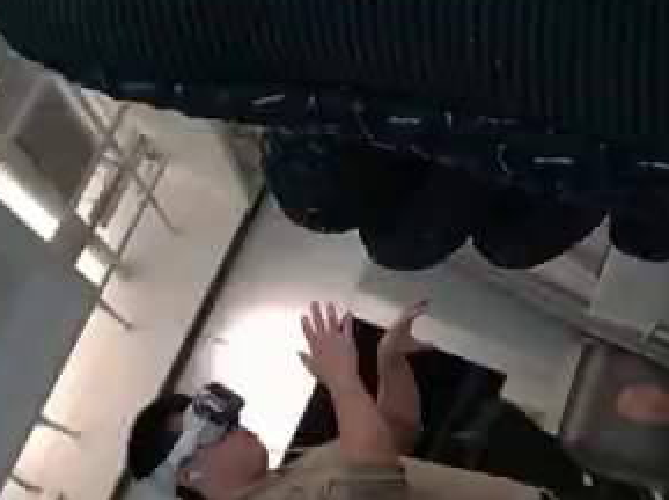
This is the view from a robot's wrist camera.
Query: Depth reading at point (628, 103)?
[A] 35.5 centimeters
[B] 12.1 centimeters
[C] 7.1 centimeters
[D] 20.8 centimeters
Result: C
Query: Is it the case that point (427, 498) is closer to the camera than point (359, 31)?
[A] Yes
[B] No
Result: B
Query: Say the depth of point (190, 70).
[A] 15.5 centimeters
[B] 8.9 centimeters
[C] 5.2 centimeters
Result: B
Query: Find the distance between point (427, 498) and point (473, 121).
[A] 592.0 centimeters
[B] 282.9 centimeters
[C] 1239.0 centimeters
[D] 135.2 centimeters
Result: D
